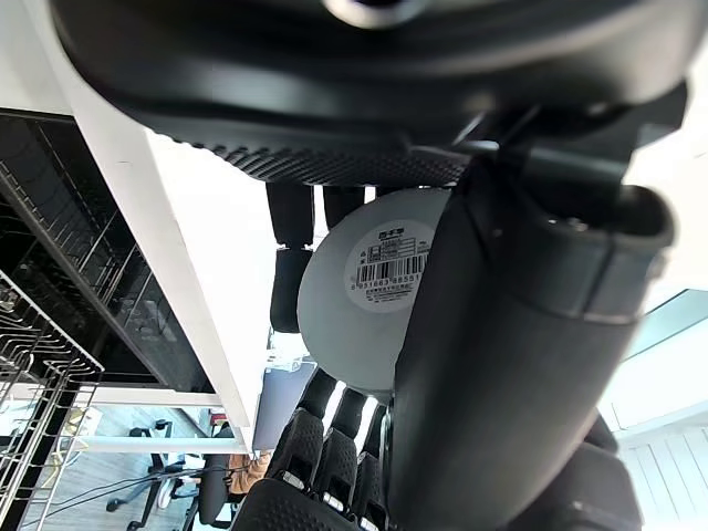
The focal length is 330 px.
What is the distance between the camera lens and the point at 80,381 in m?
0.623

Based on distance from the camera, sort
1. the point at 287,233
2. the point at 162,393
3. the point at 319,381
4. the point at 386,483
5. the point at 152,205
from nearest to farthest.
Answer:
the point at 386,483
the point at 287,233
the point at 319,381
the point at 152,205
the point at 162,393

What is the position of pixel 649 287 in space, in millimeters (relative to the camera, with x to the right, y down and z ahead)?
(36, 1, 42)

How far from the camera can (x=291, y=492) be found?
12.6 centimetres

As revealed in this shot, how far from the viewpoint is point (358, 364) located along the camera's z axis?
0.095 metres

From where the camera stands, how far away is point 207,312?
385 millimetres

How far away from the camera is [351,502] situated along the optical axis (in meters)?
0.141

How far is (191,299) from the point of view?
35.8 cm

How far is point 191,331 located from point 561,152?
1.482ft

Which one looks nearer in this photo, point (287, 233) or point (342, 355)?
point (342, 355)

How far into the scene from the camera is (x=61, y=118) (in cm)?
23.6

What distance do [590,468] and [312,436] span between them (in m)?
0.121

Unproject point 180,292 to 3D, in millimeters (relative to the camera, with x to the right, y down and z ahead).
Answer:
(-197, 12, 346)

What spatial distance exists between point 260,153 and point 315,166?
0.071ft

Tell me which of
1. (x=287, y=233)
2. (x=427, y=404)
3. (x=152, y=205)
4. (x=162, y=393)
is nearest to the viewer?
(x=427, y=404)

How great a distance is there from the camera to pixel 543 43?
3.7 centimetres

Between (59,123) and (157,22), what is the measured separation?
0.975 feet

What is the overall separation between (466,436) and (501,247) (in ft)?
0.108

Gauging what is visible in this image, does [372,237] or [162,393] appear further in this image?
[162,393]

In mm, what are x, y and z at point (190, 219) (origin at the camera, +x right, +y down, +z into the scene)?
(-160, -55, 296)

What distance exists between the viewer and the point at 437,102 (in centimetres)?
4.4

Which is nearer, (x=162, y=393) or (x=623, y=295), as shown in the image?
(x=623, y=295)

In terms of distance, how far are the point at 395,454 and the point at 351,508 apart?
8.9cm
